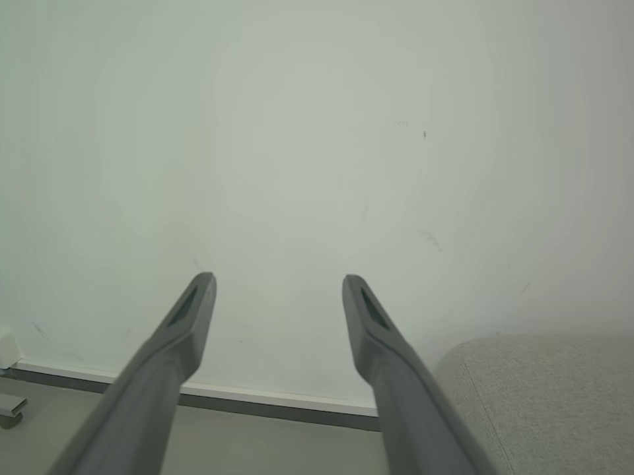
* **farther from camera (the point at (596, 453) vs the point at (560, 49)):** the point at (560, 49)
* **farther from camera (the point at (273, 91) vs the point at (259, 326)):** the point at (259, 326)
* **farther from camera (the point at (300, 49) vs the point at (268, 292)):** the point at (268, 292)
* **the point at (43, 78) depth value:** 555 mm
* **the point at (596, 453) → the point at (273, 91) length:** 567 mm
